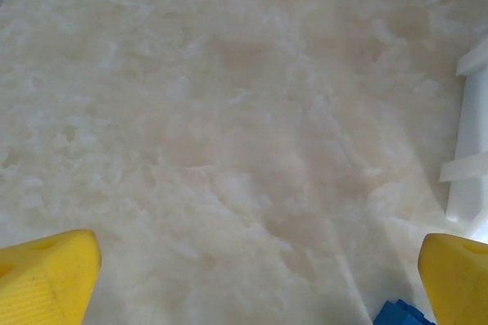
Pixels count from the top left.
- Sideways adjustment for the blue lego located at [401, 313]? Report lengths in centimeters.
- 8.9 cm to the right to line up with the blue lego located at [401, 313].
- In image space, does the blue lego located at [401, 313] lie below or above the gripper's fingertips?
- The blue lego located at [401, 313] appears below the gripper's fingertips in the image.
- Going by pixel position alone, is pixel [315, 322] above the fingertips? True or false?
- False.
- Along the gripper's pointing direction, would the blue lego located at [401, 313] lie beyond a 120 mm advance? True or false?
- false
